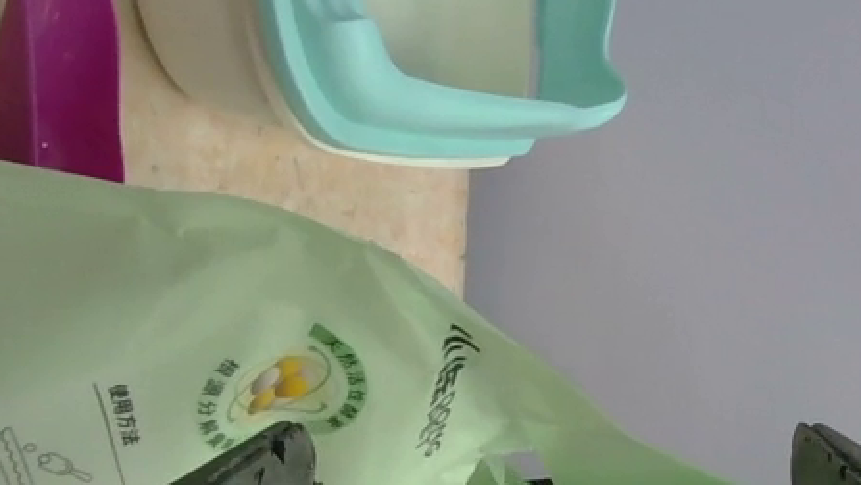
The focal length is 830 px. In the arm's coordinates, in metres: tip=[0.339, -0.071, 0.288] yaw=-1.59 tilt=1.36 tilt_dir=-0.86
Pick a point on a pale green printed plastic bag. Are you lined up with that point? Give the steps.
Pale green printed plastic bag: at (18, 333)
Spot straight below the gripper: (48, 399)
Gap right in the picture ~ -0.002 m
Gap up in the picture ~ 0.014 m
Picture right, in the arm's axes = (cos(yaw), sin(yaw)) = (cos(-1.59), sin(-1.59)) = (-0.019, -1.000)
Picture up, in the arm's axes = (-sin(yaw), cos(yaw)) = (1.000, -0.019)
Move = gap right * picture right + gap up * picture up = -0.002 * (-0.019, -1.000) + 0.014 * (1.000, -0.019) = (0.014, 0.002) m
New position = tip + move = (0.339, -0.071) + (0.014, 0.002) = (0.353, -0.069) m
Distance to move = sqrt(0.014**2 + 0.002**2) = 0.014 m
Lined up (within 0.02 m)? 0.014 < 0.02, so yes
